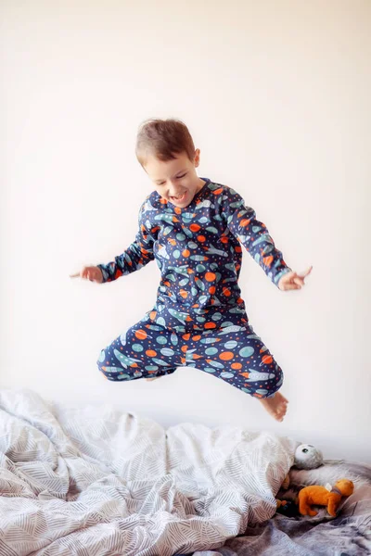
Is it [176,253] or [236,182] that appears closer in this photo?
[176,253]

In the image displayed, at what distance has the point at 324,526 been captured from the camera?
5.64 feet

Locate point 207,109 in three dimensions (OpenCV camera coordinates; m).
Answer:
(0.09, -0.67, 2.29)

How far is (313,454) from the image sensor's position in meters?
2.02

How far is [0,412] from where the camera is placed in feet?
6.89

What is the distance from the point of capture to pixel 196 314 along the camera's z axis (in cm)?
165

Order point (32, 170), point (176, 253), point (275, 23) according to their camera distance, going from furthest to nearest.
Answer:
1. point (32, 170)
2. point (275, 23)
3. point (176, 253)

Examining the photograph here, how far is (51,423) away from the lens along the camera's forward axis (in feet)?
6.97

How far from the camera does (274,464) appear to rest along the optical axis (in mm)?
1938

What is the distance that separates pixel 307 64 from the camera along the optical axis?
2158 mm

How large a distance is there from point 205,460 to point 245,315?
63cm

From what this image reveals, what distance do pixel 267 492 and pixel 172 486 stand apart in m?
0.30

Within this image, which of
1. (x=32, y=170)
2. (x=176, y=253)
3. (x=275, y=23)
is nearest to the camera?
(x=176, y=253)

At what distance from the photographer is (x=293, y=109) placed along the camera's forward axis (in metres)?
2.19

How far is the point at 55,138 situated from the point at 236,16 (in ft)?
3.01

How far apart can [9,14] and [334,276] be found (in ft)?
5.89

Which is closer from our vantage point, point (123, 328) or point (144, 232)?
point (144, 232)

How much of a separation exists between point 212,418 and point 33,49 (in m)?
1.78

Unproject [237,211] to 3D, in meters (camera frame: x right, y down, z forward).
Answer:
(0.14, -0.18, 1.57)

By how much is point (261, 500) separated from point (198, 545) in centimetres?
31

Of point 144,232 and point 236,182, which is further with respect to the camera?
point 236,182

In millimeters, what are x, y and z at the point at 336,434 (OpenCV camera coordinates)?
(603, 626, 2324)

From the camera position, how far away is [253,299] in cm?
232
